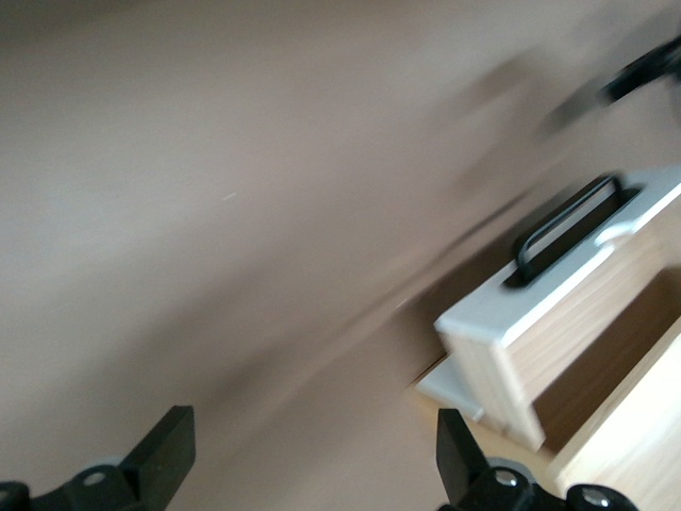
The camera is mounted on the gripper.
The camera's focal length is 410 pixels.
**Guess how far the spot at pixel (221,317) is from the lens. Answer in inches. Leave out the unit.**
15.1

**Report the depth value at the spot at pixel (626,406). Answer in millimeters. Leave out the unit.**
336

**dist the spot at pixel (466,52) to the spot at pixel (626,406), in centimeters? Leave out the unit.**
41.4

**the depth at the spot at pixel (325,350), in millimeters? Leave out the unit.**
432

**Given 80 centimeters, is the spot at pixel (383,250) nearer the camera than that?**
Yes.

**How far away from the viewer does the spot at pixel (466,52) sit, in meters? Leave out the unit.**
0.497

